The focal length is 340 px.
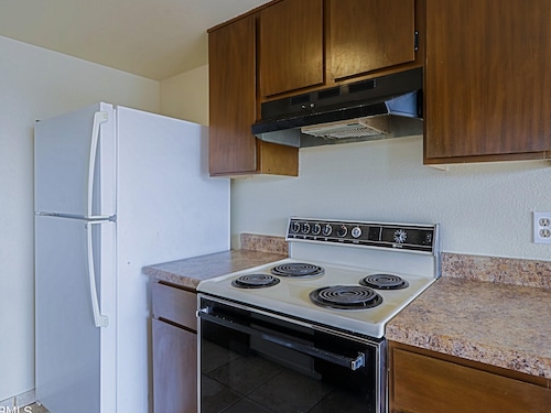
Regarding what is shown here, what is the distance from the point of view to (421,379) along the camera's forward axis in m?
0.91

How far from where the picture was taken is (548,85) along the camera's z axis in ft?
3.18

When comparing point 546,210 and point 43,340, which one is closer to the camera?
point 546,210

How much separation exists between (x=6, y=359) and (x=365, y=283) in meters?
2.26

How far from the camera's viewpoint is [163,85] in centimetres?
293

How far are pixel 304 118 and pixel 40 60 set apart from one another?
77.5 inches

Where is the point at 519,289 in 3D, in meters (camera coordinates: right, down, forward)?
(0.92, 0.31, 1.21)

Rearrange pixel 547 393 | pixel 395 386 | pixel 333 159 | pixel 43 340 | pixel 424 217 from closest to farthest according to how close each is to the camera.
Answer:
pixel 547 393 → pixel 395 386 → pixel 424 217 → pixel 333 159 → pixel 43 340

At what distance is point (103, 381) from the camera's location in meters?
1.69

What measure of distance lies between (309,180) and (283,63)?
0.63 metres

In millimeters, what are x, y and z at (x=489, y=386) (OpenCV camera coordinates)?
(529, 442, 806)

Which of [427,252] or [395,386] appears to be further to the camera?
[427,252]

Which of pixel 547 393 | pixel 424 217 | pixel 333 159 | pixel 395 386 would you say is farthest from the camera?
pixel 333 159

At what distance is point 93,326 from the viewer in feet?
5.67

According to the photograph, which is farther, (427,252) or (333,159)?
(333,159)

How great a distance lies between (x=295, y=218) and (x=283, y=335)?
2.74 feet

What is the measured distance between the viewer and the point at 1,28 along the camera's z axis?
2.08 m

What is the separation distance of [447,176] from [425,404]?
905 millimetres

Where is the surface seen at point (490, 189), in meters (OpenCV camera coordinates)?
(0.88, -0.07, 1.31)

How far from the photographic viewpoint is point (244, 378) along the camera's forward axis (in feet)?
4.38

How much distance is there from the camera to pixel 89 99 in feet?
8.37

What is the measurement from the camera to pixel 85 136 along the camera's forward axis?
5.72 feet

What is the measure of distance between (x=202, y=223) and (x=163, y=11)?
1.17 metres
